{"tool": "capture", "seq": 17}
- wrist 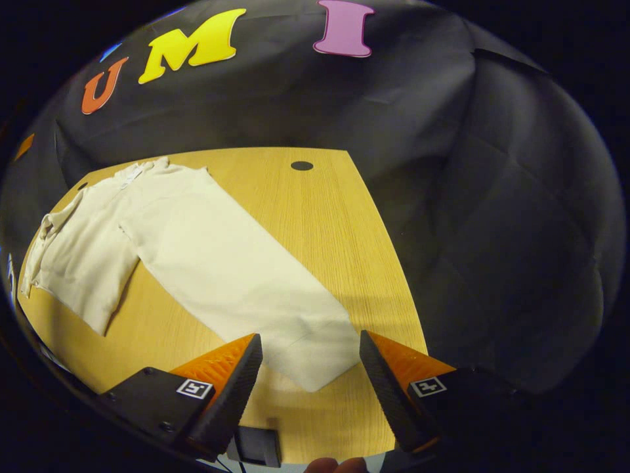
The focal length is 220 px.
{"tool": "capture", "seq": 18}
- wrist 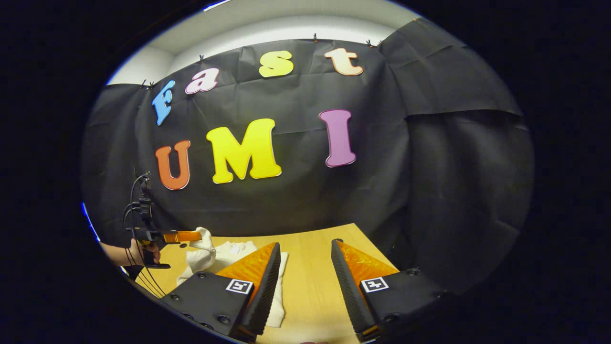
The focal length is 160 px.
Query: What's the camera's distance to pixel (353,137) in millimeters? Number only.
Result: 732
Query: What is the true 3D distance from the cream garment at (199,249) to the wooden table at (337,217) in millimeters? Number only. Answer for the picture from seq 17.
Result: 230
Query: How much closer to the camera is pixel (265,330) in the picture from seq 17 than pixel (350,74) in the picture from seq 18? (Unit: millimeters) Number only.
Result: 485
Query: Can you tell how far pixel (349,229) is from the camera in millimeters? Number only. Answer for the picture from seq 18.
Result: 739
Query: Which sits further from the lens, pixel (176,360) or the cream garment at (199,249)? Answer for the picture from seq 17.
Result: cream garment at (199,249)
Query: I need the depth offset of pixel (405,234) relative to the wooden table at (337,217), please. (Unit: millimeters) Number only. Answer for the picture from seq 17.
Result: 434
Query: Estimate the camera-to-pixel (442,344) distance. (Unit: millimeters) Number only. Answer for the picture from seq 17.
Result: 541
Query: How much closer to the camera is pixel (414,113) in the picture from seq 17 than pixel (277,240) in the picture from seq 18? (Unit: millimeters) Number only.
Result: 214
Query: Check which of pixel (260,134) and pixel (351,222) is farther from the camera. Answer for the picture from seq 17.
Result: pixel (260,134)
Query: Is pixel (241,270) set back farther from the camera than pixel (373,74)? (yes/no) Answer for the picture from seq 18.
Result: no
